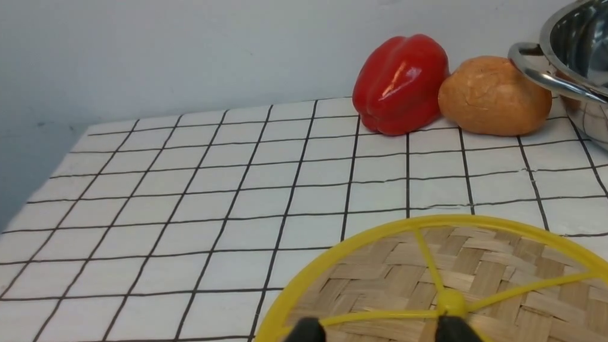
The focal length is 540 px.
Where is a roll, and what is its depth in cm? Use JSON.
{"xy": [494, 95], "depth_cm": 41.5}
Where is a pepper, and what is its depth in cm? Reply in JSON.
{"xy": [402, 81], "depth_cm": 44.2}
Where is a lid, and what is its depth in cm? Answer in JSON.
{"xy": [521, 310], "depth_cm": 26.9}
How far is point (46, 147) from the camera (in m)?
0.587
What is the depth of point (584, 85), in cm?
35.6
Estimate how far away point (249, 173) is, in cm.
45.3
